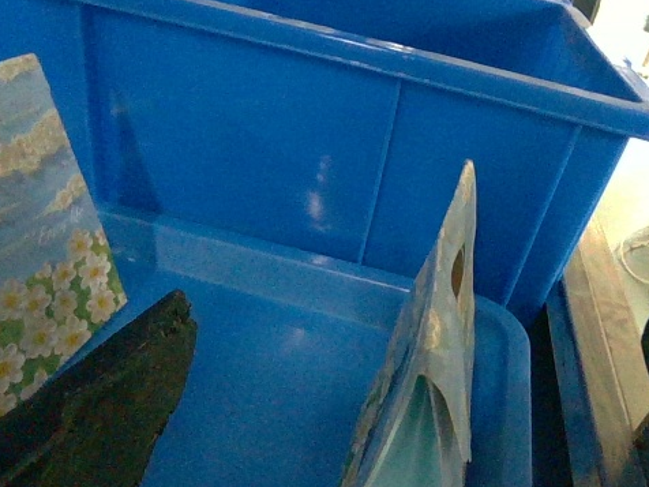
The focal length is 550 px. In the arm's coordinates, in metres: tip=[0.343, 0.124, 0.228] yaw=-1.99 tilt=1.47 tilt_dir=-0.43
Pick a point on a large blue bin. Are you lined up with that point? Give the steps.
Large blue bin: at (355, 105)
Going straight down, the gripper lands at: (390, 480)
Offset right in the picture: about -0.016 m
Offset up in the picture: about 0.206 m
Picture right, in the arm's axes = (cos(yaw), sin(yaw)) = (cos(-1.99), sin(-1.99)) = (-0.407, -0.913)
Picture up, in the arm's axes = (-sin(yaw), cos(yaw)) = (0.913, -0.407)
Move = offset right * picture right + offset up * picture up = -0.016 * (-0.407, -0.913) + 0.206 * (0.913, -0.407) = (0.195, -0.069) m
New position = tip + move = (0.343, 0.124) + (0.195, -0.069) = (0.538, 0.055) m
Distance to move = sqrt(0.195^2 + (-0.069)^2) = 0.207 m
Lined up (within 0.02 m)? 0.207 >= 0.02, so no
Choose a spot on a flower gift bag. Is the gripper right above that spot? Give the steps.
Flower gift bag: at (22, 283)
Going straight down, the gripper lands at: (390, 480)
Offset right in the picture: about -0.168 m
Offset up in the picture: about 0.111 m
Picture right, in the arm's axes = (cos(yaw), sin(yaw)) = (cos(-1.99), sin(-1.99)) = (-0.407, -0.913)
Picture up, in the arm's axes = (-sin(yaw), cos(yaw)) = (0.913, -0.407)
Move = offset right * picture right + offset up * picture up = -0.168 * (-0.407, -0.913) + 0.111 * (0.913, -0.407) = (0.170, 0.108) m
New position = tip + move = (0.343, 0.124) + (0.170, 0.108) = (0.513, 0.232) m
Distance to move = sqrt(0.170^2 + 0.108^2) = 0.201 m
Lined up (within 0.02 m)? 0.201 >= 0.02, so no
